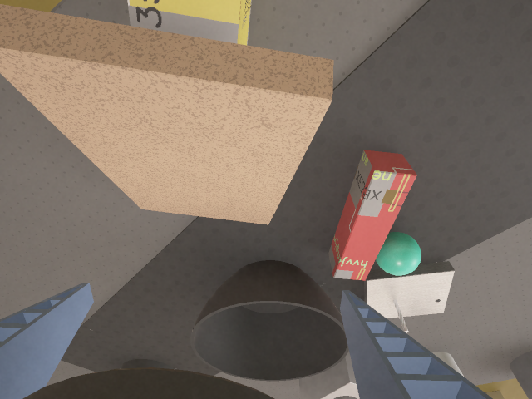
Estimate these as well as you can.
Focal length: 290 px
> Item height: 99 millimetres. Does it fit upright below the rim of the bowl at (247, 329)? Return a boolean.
false
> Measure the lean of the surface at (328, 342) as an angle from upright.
19°
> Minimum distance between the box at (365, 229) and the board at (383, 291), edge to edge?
27 millimetres
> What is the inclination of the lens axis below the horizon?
53°
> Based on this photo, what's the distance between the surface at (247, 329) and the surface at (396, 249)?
200 millimetres
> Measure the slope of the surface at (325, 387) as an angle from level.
90°
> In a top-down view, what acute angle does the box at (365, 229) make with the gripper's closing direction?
86°
